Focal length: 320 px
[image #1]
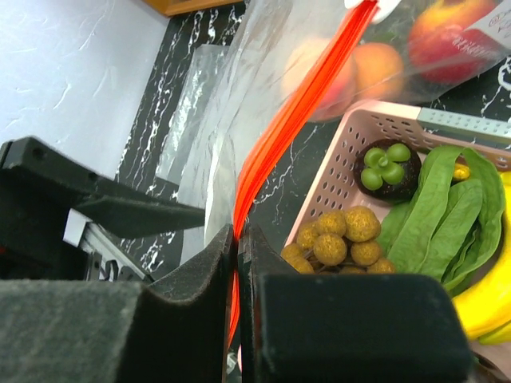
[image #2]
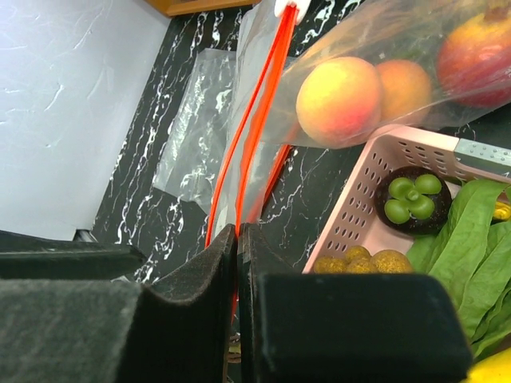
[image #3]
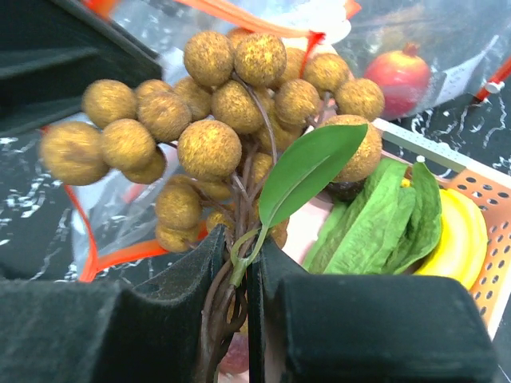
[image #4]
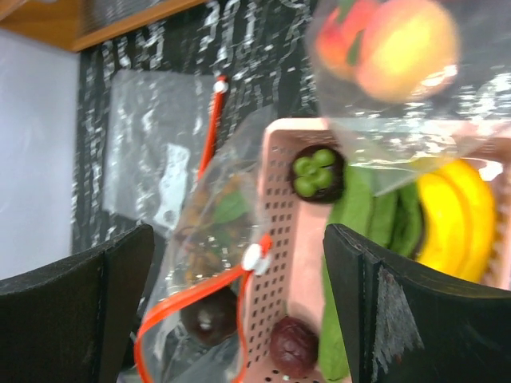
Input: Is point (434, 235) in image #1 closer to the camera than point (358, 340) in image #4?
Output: No.
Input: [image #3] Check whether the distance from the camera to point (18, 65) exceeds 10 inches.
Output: No.
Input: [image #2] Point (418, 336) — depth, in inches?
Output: Around 1.2 inches.
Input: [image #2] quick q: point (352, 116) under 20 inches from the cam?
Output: Yes.
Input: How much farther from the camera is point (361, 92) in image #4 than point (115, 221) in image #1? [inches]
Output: 2.3 inches.
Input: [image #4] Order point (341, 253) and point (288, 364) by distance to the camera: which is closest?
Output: Point (341, 253).
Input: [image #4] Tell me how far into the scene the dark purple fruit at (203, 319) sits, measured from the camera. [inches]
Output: Around 12.2 inches.
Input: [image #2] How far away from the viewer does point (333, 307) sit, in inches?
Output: Around 1.2 inches.
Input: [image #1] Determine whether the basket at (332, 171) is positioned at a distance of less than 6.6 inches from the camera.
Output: No.
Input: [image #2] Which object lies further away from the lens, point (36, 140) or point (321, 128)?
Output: Point (36, 140).
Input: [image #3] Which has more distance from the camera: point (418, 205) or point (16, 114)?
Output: Point (418, 205).
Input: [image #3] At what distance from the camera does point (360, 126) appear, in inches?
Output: Around 4.3 inches.
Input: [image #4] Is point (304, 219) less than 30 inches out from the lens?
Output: Yes.
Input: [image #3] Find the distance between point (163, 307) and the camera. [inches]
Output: Around 1.7 inches.
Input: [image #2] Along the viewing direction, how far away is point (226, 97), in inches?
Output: Around 20.4 inches.
